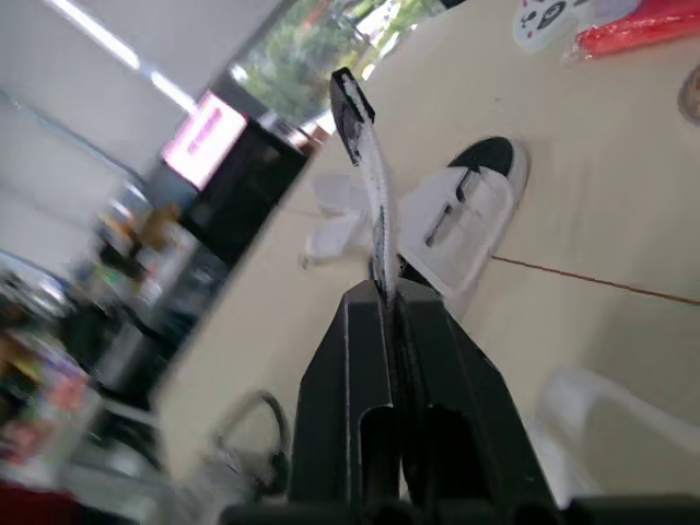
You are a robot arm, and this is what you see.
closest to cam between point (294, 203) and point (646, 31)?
Point (646, 31)
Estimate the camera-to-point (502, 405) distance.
2.5 inches
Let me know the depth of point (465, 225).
12.4 inches
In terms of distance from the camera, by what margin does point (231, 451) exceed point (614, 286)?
8.3 inches
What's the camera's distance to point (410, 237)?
12.5 inches
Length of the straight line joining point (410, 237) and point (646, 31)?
9.1 inches
